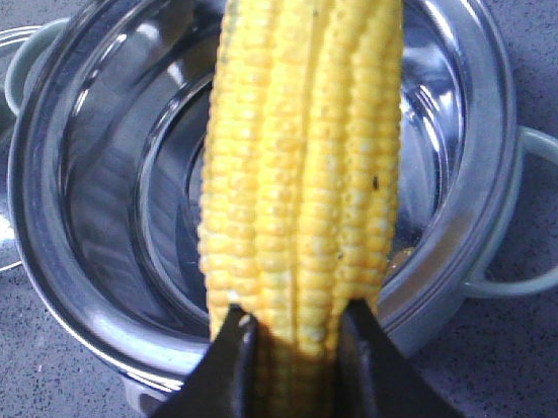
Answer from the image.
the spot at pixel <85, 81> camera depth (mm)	285
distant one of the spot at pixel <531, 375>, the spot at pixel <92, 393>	spot at pixel <92, 393>
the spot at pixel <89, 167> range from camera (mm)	290
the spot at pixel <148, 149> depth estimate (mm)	333
